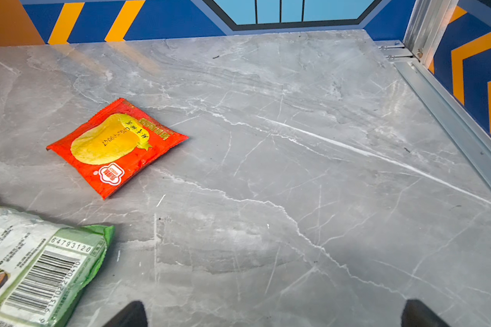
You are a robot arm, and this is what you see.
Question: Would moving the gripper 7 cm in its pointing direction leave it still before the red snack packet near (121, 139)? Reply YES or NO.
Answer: YES

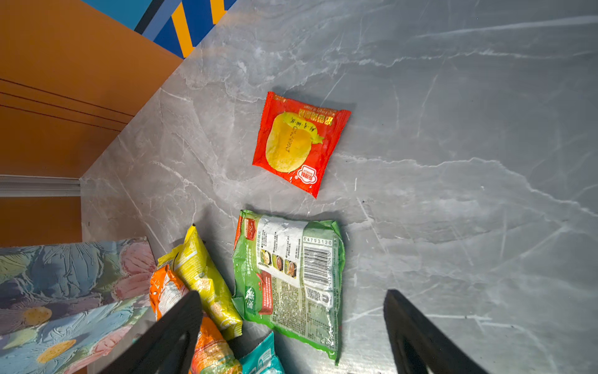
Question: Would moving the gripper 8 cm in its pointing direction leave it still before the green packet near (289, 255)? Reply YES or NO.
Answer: YES

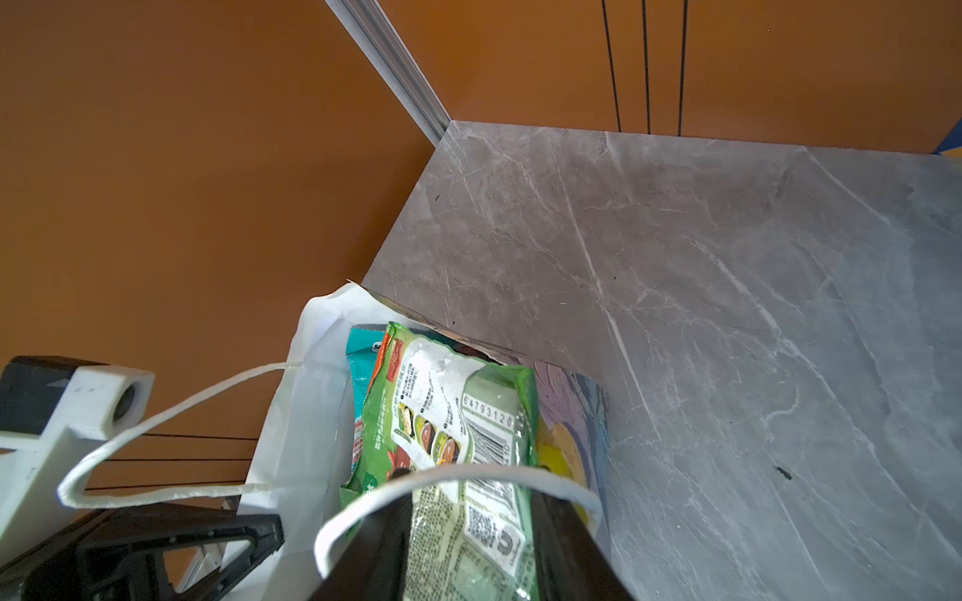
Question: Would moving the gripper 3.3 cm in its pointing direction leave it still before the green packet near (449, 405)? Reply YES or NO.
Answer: YES

